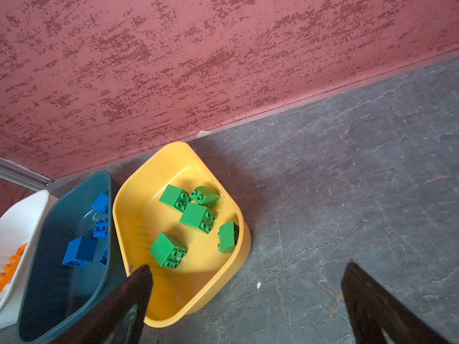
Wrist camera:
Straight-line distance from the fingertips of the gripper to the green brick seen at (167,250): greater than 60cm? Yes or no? no
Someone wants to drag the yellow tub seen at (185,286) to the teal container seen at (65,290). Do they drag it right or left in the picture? left
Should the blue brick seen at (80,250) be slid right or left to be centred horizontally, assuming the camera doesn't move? right
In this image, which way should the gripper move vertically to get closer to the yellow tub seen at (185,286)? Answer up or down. down
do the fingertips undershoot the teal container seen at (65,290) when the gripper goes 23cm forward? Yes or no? no
